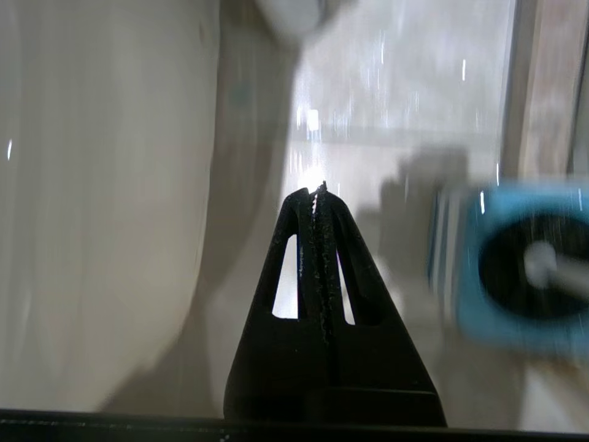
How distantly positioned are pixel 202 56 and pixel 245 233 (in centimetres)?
19.9

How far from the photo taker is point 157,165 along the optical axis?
0.36 metres

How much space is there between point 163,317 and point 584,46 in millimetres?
454

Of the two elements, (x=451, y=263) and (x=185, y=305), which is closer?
(x=451, y=263)

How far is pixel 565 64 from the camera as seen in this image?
1.071 ft

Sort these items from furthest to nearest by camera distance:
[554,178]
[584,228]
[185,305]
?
[185,305] → [554,178] → [584,228]

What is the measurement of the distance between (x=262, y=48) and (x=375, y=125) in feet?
0.50

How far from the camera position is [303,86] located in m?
0.43

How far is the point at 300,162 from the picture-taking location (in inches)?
17.25

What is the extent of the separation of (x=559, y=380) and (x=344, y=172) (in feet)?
0.98

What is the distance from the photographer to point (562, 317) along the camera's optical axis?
0.788 feet

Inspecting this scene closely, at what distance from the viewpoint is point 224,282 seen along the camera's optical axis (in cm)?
46.7

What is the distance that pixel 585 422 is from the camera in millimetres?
392

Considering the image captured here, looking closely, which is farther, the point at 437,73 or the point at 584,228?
the point at 437,73

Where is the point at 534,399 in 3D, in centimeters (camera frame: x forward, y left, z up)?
(41.4, -24.5, -18.3)

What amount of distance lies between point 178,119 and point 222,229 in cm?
13.7

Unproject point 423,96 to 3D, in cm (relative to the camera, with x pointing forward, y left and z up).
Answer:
(41.3, -13.2, 12.9)

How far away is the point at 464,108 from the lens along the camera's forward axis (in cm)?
40.8

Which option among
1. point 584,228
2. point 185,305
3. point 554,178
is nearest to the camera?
point 584,228

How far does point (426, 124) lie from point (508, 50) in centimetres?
10.4

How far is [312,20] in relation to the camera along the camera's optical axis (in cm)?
40.3

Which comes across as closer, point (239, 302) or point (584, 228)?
point (584, 228)

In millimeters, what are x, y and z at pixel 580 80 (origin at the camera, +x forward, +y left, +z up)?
(326, -228, 113)
